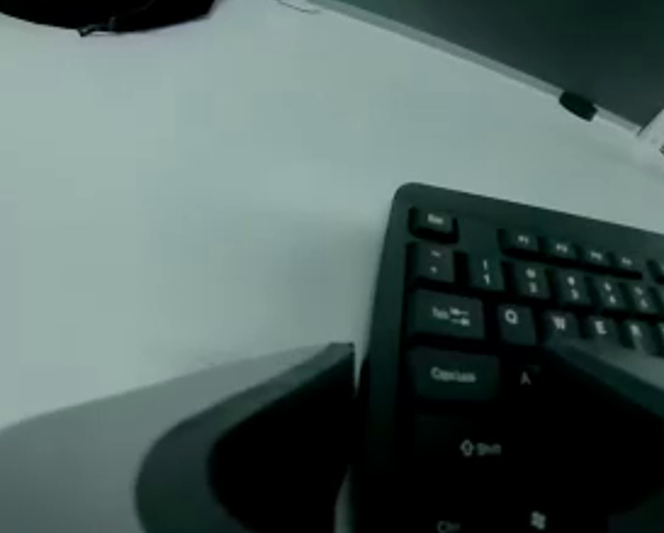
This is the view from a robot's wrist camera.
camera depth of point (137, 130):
17.0 centimeters
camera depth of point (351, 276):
14.8 centimeters
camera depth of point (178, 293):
12.9 centimeters
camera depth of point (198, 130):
18.0 centimeters
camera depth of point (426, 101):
26.0 centimeters
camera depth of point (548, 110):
32.6 centimeters
